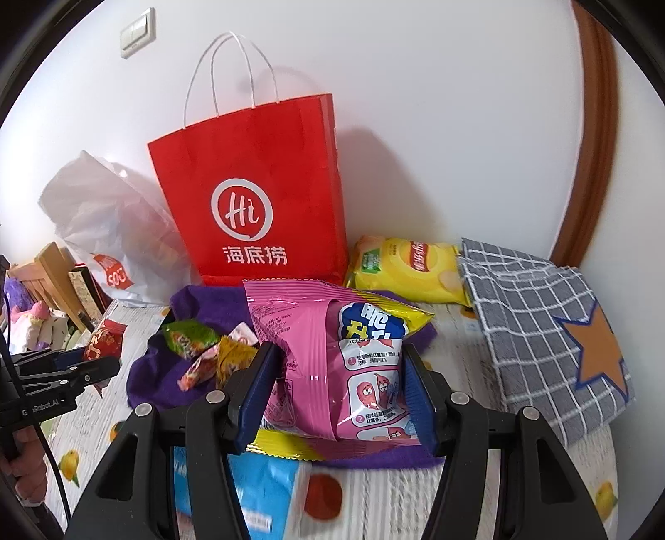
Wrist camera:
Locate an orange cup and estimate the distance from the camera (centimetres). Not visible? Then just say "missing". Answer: missing
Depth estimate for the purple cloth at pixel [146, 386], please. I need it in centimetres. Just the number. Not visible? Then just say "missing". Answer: 24.8
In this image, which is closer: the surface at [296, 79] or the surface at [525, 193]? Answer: surface at [296, 79]
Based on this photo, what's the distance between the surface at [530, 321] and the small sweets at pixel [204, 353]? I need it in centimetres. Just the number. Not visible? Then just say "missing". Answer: 44.3
